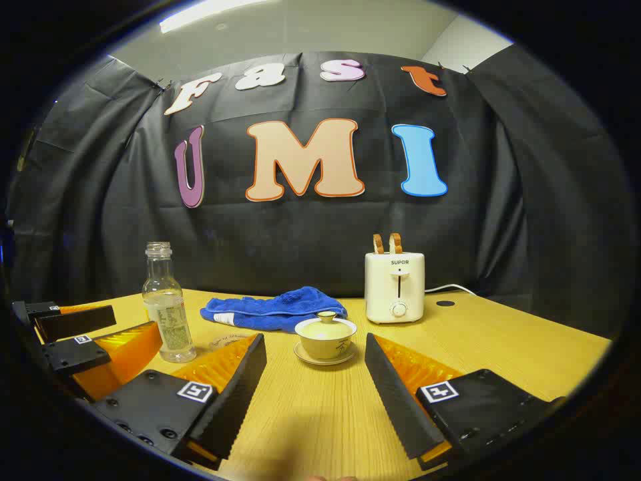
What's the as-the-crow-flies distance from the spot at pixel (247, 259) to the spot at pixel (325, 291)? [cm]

approximately 29.3 cm

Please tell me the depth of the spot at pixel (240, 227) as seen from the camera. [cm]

approximately 67.4 cm

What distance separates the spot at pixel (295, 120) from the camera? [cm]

approximately 64.0 cm

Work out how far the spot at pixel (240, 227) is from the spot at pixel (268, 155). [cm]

approximately 28.4 cm

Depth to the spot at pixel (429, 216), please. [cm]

approximately 61.4 cm

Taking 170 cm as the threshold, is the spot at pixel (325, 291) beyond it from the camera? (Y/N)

N

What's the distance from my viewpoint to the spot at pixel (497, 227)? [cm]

approximately 55.6 cm

